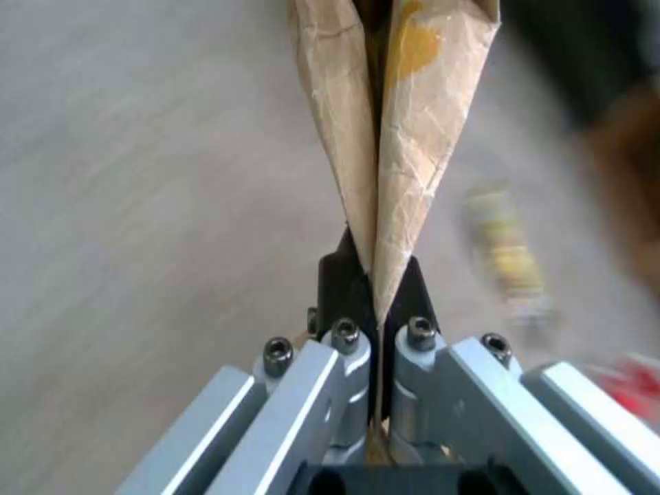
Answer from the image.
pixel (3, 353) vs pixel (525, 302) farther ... Pixel (525, 302)
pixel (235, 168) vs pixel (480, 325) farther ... Pixel (480, 325)
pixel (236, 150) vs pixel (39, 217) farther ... Pixel (236, 150)
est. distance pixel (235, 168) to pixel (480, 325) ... 0.34 m
